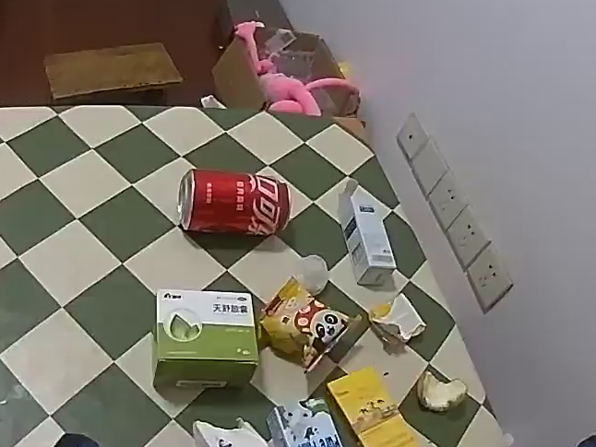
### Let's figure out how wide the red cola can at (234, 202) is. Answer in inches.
2.6in

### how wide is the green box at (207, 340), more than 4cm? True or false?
True

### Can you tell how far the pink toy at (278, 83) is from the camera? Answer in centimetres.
120.3cm

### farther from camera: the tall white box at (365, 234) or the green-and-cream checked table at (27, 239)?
The tall white box

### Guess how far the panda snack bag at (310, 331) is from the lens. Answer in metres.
0.521m

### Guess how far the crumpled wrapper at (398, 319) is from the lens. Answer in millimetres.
611mm

